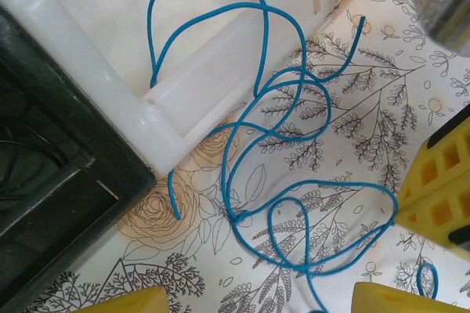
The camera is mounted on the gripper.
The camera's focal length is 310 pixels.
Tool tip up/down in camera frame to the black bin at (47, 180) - up
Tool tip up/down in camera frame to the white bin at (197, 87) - up
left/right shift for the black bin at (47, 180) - 66 mm to the left
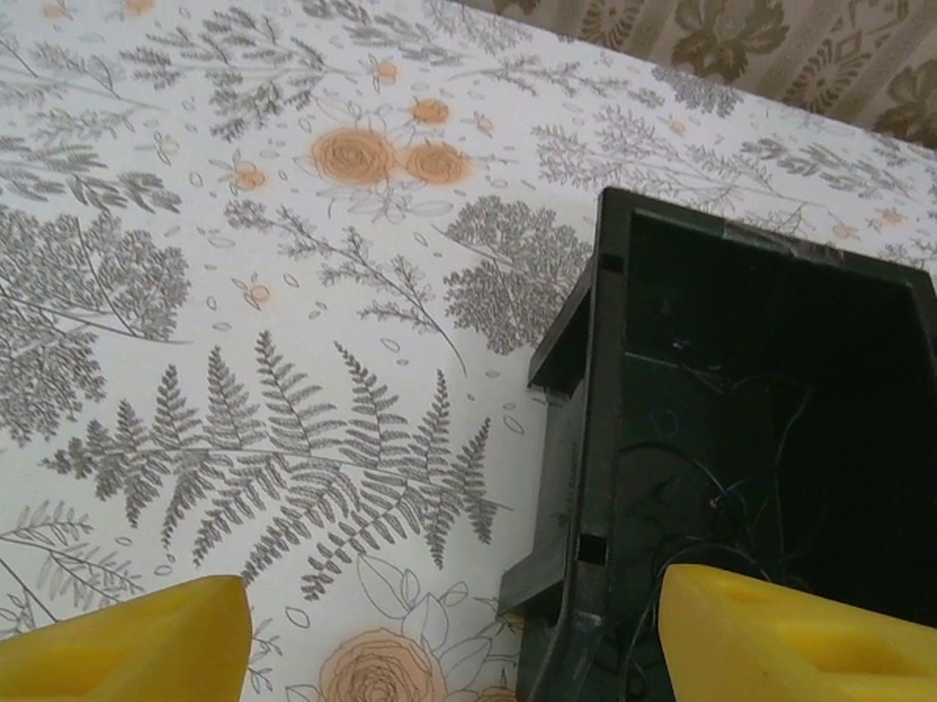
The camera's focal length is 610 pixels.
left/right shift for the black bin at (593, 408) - 38 mm to the right
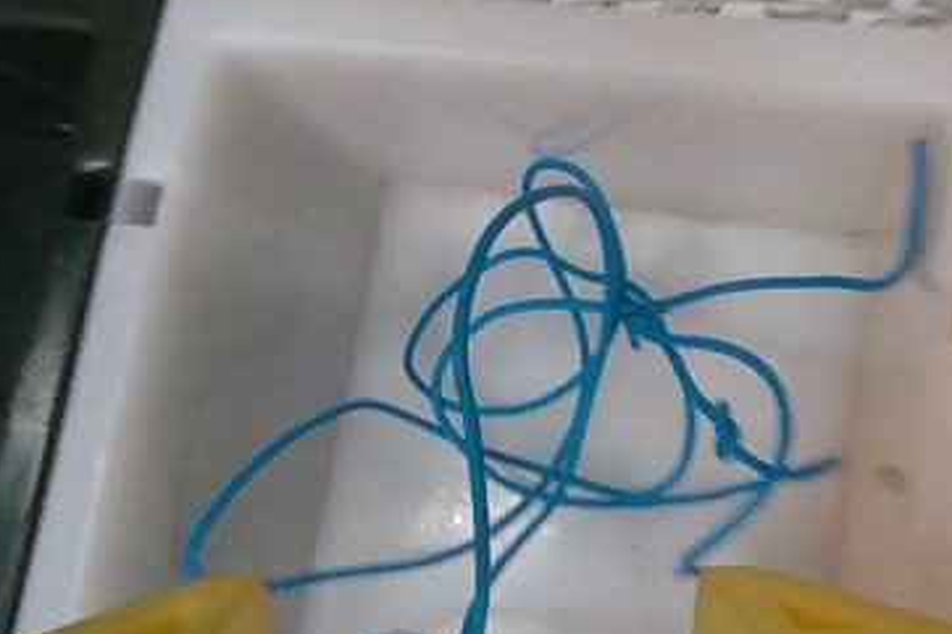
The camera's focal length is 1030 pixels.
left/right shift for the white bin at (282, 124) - 31 mm to the left
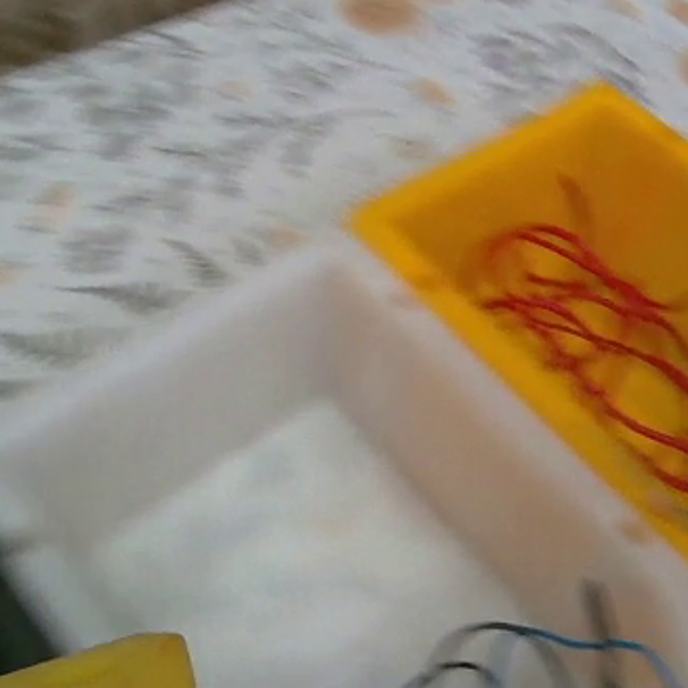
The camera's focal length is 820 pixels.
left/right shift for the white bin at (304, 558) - 51 mm to the left
